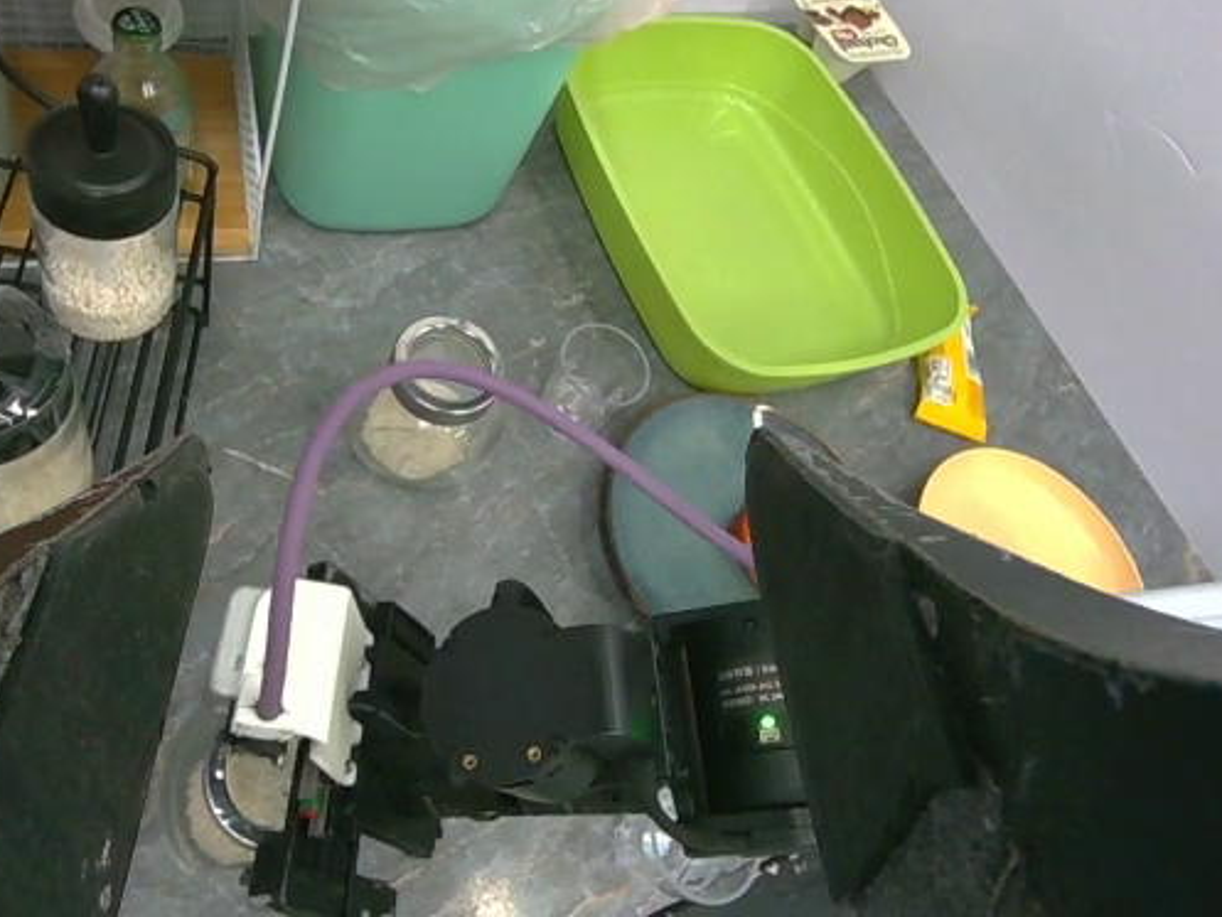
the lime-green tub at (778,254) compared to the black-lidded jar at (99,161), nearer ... The black-lidded jar.
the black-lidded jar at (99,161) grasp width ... 61 mm.
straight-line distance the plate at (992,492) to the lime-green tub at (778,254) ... 259 mm.
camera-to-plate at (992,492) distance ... 764 mm.
